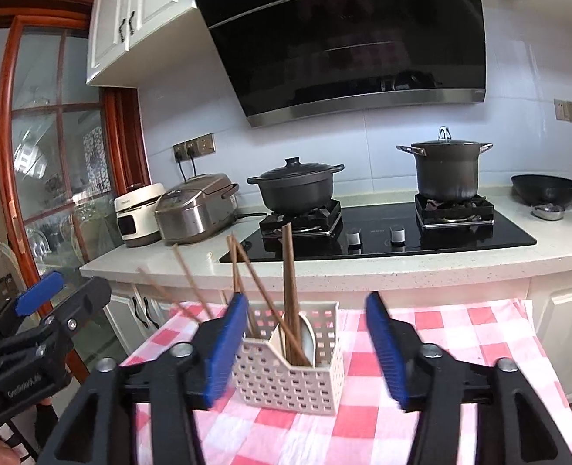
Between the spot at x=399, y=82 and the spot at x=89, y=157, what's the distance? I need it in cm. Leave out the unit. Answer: 152.0
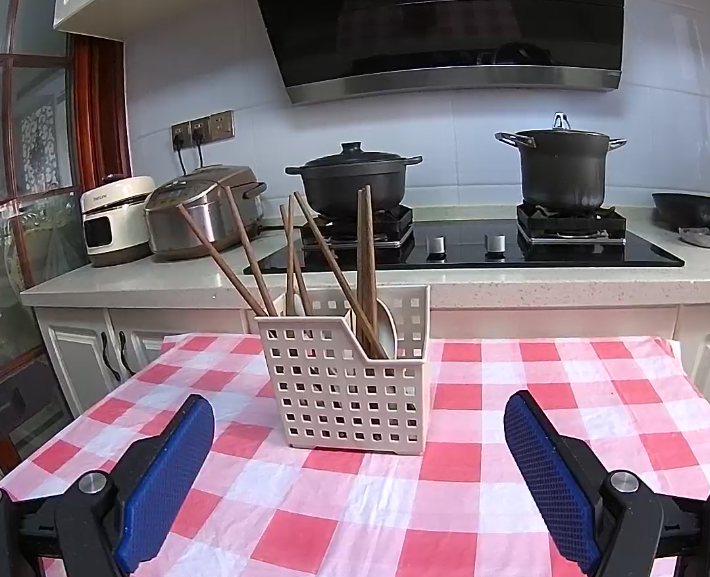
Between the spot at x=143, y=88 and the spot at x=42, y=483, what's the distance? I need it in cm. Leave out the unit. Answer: 139.5
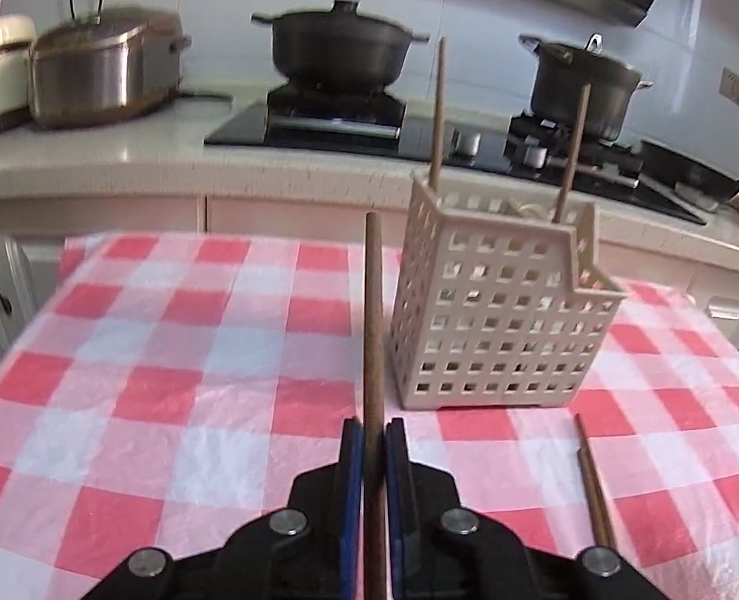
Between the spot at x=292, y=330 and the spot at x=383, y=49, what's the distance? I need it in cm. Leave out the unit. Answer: 49.4
